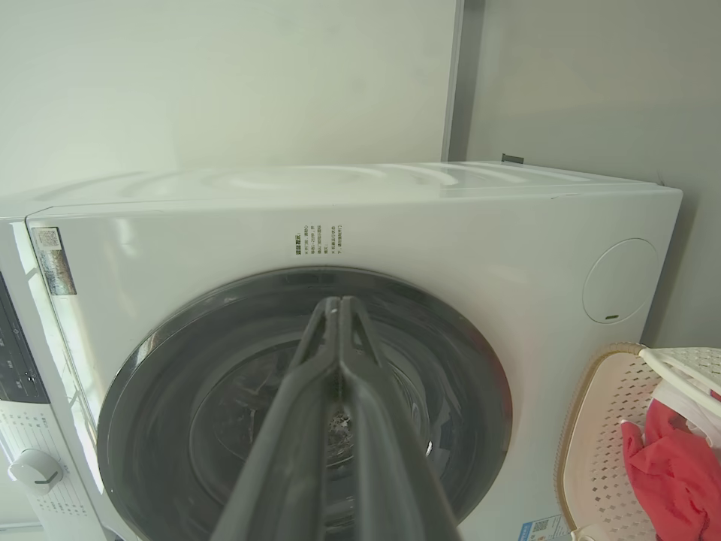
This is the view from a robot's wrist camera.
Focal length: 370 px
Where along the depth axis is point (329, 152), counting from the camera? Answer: 994 millimetres
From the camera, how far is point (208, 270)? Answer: 379 millimetres
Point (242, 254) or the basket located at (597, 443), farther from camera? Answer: The basket located at (597, 443)
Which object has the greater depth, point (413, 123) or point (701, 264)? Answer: Point (413, 123)
